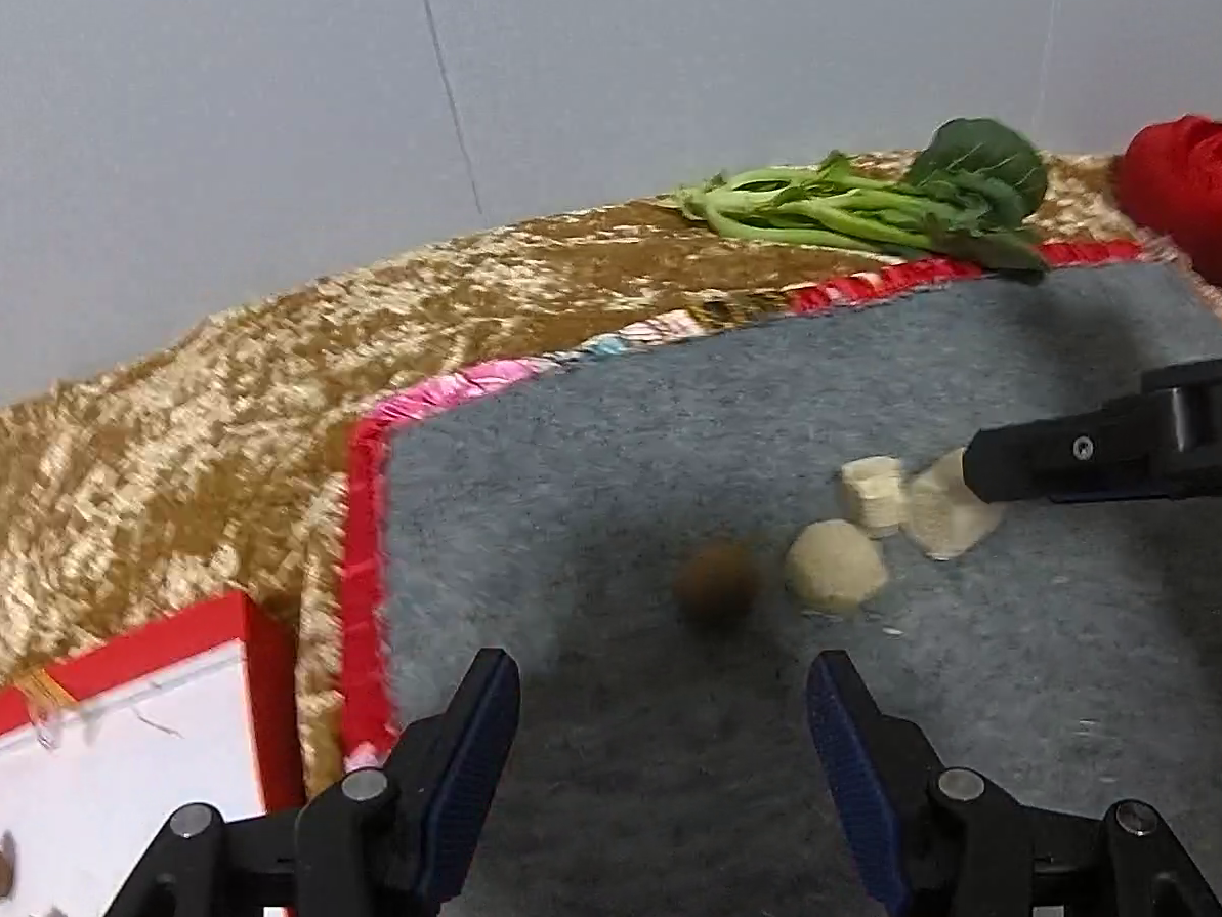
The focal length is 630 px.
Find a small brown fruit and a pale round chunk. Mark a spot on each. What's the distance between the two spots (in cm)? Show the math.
Small brown fruit: pixel (717, 581), depth ~ 16.0 cm
Pale round chunk: pixel (837, 566), depth ~ 16.4 cm
Offset across the image ~ 3.3 cm
Depth offset = 16.4 - 16.0 = 0.4 cm
Total distance = sqrt(offset across the image**2 + depth offset**2) = sqrt(3.3**2 + 0.4**2) = 3.3 cm
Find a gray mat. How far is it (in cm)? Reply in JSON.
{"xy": [671, 881], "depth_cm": 12.9}
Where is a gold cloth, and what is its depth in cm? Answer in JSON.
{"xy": [159, 441], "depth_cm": 22.7}
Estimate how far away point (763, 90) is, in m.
0.289
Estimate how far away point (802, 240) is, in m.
0.280
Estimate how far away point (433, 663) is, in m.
0.161
